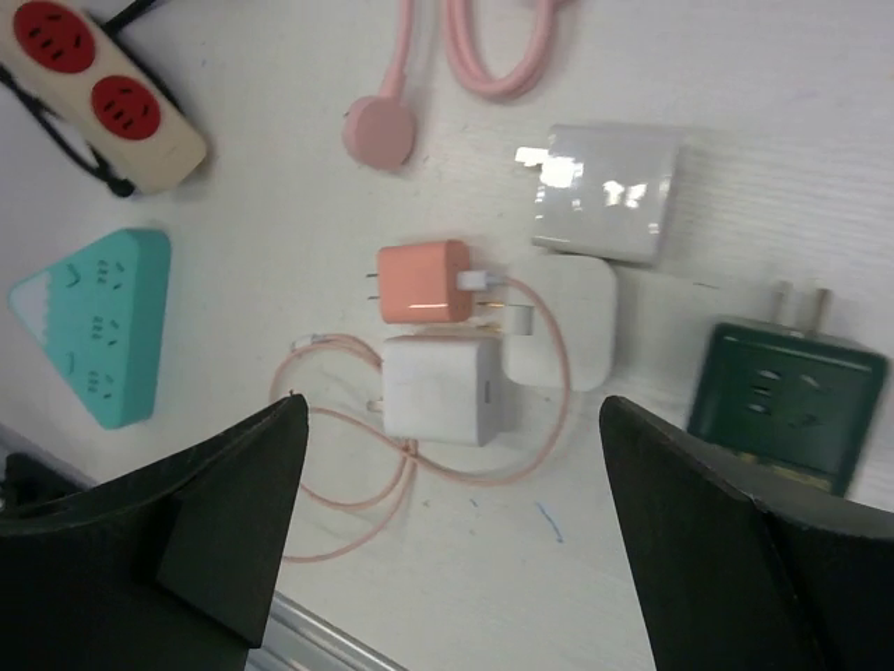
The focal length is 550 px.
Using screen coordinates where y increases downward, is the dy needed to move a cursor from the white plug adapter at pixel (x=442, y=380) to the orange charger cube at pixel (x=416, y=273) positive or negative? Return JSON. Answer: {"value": "negative"}
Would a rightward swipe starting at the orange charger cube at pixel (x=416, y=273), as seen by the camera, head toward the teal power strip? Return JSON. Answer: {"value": "no"}
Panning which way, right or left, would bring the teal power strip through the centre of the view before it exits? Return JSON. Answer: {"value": "left"}
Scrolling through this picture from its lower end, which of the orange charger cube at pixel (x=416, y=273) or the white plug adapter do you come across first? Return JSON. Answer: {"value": "the white plug adapter"}
